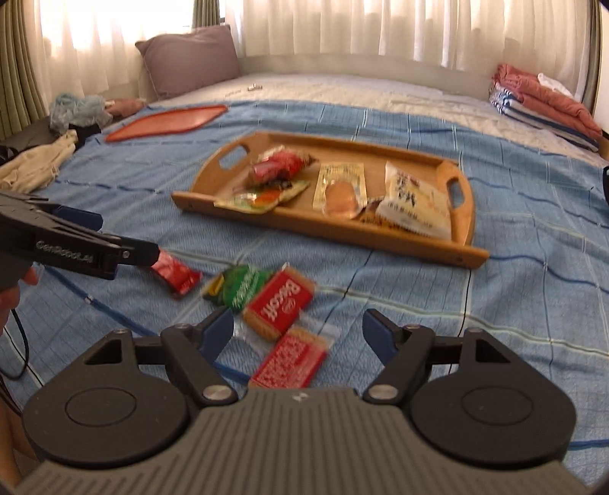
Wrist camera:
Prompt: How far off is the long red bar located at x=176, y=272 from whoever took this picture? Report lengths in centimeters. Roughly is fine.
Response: Somewhere near 24 centimeters.

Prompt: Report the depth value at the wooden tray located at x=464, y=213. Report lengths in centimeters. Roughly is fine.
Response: Maybe 29 centimeters.

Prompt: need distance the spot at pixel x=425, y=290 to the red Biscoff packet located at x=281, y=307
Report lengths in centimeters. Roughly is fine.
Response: It comes to 13 centimeters.

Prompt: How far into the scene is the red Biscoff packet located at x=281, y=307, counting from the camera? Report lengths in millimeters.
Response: About 215 millimeters.

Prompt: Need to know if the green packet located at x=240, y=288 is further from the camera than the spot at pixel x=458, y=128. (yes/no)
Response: No.

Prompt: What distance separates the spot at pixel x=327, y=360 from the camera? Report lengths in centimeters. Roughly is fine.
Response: Close to 19 centimeters.

